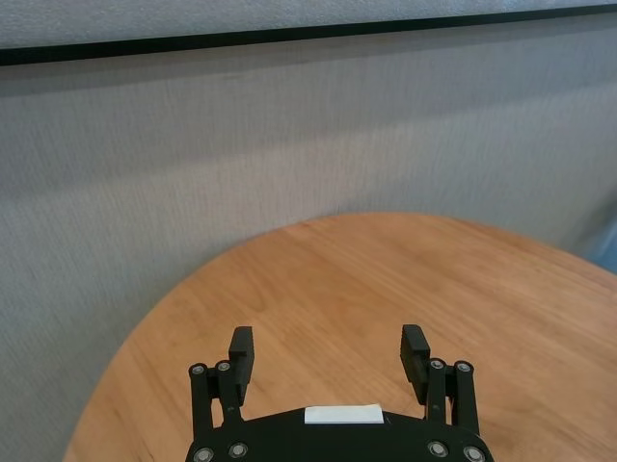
Input: please estimate depth for pixel 333,279
Output: 44.2 centimeters.
Input: Let me check the distance from pixel 141,119 to pixel 67,295.
Output: 22.3 centimeters.
Input: So which is further, pixel 545,70 or pixel 55,202?
Output: Pixel 545,70.
Input: What depth does the camera see pixel 141,119 at?
Output: 36.9 centimeters.
Input: How much distance separates the camera from pixel 273,45?
Output: 39.0 centimeters.
Input: Let me know the depth of pixel 349,165.
Output: 52.6 centimeters.
Input: Guess how far pixel 67,295 is from the lens.
Output: 43.1 centimeters.
